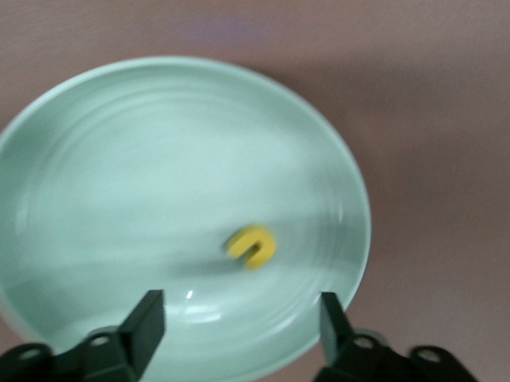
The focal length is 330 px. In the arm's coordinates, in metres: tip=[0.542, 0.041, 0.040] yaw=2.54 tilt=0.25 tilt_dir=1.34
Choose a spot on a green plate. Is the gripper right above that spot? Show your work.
Green plate: pixel (128, 174)
Where the gripper would land: (241, 261)
Error right in the picture ~ -0.058 m
Error up in the picture ~ 0.058 m
Picture right, in the arm's axes = (cos(yaw), sin(yaw)) = (cos(2.54), sin(2.54)) = (-0.824, 0.566)
Picture up, in the arm's axes = (-sin(yaw), cos(yaw)) = (-0.566, -0.824)
Move = error right * picture right + error up * picture up = -0.058 * (-0.824, 0.566) + 0.058 * (-0.566, -0.824) = (0.015, -0.081) m
Target = tip + move = (0.542, 0.041) + (0.015, -0.081) = (0.557, -0.040) m
Length of the move = sqrt(0.015**2 + (-0.081)**2) = 0.082 m
Lined up (within 0.02 m)? 0.082 >= 0.02, so no
